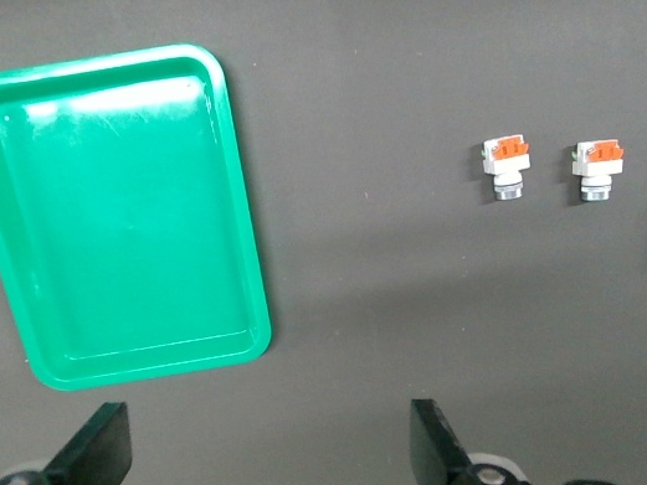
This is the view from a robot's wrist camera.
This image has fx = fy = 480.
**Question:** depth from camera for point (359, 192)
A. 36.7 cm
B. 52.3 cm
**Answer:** B

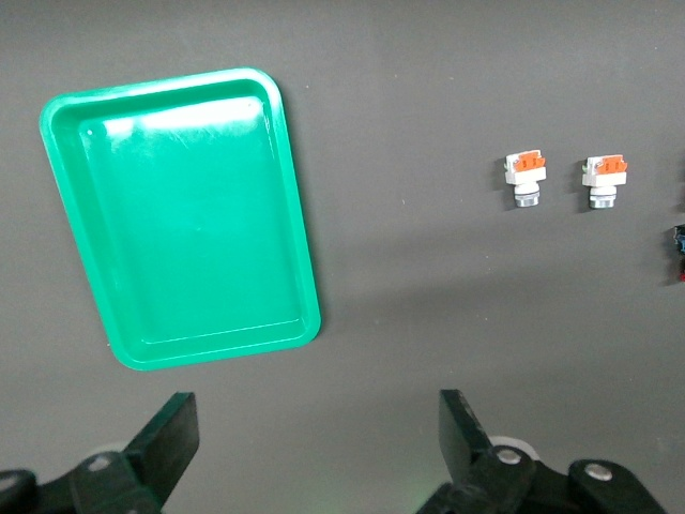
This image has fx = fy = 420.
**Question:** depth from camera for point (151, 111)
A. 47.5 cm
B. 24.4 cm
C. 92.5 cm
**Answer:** A

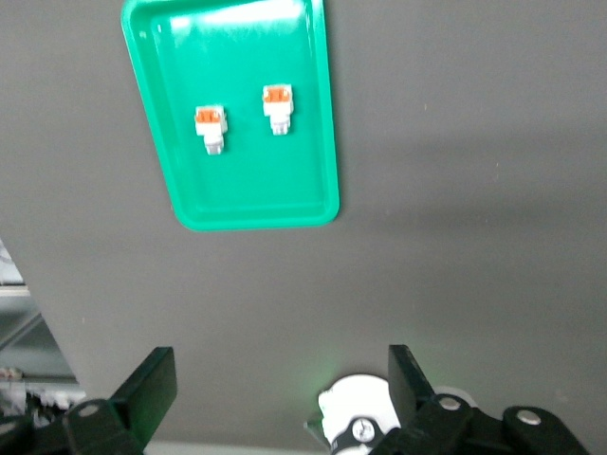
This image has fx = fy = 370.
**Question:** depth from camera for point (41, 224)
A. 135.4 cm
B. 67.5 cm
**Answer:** B

